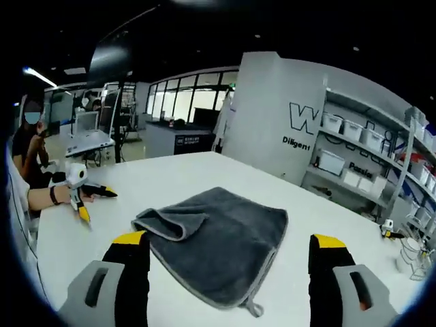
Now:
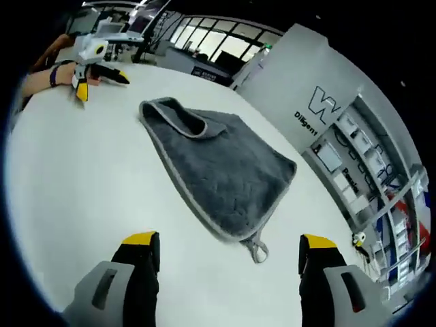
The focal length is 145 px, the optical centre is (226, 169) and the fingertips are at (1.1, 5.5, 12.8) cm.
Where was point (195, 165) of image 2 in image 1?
[186, 263]
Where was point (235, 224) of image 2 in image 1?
[226, 297]
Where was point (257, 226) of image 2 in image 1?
[247, 292]
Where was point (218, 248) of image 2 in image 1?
[219, 318]
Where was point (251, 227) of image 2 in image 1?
[241, 296]
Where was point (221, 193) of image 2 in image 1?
[212, 277]
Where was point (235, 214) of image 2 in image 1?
[223, 291]
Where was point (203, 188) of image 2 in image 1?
[197, 279]
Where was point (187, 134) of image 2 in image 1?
[173, 239]
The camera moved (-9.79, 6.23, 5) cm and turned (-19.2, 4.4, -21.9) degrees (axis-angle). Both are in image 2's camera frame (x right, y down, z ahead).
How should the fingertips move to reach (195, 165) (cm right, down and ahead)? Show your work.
Same point in image 1: (186, 263)
Lens distortion: too large to triangulate
Estimated depth ≈ 21.9 cm
Right of the camera = (x - centre x) · depth / focal length = (195 - 226) · 21.9 / 145 = -4.7 cm
Down from the camera = (y - centre y) · depth / focal length = (165 - 169) · 21.9 / 145 = -0.6 cm
Offset = (right, down, depth) - fingertips = (-4.7, -0.6, 21.9) - (1.1, 5.5, 12.8) = (-5.8, -6.1, 9.1) cm
Is that point where the fingertips would close? no
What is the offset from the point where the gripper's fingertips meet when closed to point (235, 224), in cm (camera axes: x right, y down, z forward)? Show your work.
Same point in image 1: (226, 297)
Lens distortion: too large to triangulate
Estimated depth ≈ 18.5 cm
Right of the camera ≈ 1.3 cm
Down from the camera ≈ 7.3 cm
Offset = (right, down, depth) - fingertips = (1.3, 7.3, 18.5) - (1.1, 5.5, 12.8) = (0.2, 1.8, 5.7) cm
Is that point where the fingertips would close? no
